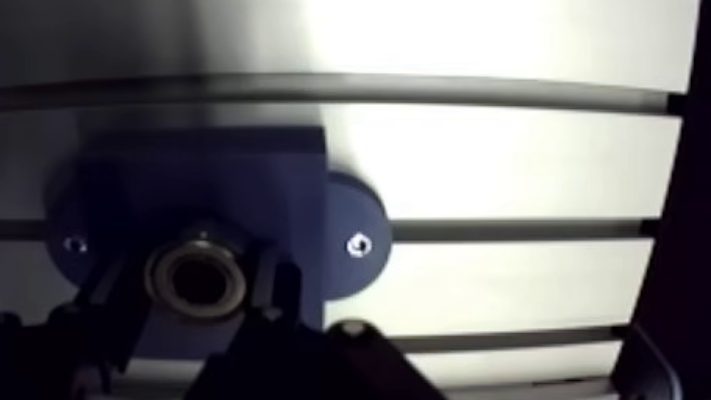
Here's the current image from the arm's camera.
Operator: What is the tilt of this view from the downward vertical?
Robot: 25 deg
